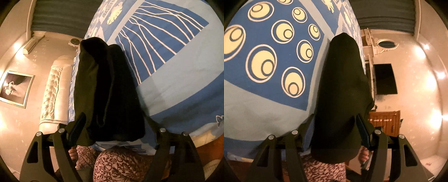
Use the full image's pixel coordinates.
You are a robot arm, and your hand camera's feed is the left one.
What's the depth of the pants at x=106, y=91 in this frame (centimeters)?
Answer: 12.8
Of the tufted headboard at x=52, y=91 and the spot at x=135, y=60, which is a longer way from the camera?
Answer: tufted headboard at x=52, y=91
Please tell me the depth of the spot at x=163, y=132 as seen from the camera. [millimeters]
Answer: 69
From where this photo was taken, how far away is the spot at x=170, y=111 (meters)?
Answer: 0.075
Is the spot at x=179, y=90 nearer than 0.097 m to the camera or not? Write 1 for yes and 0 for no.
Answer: 1
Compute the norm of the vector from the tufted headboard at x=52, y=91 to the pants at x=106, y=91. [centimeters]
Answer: 169.0
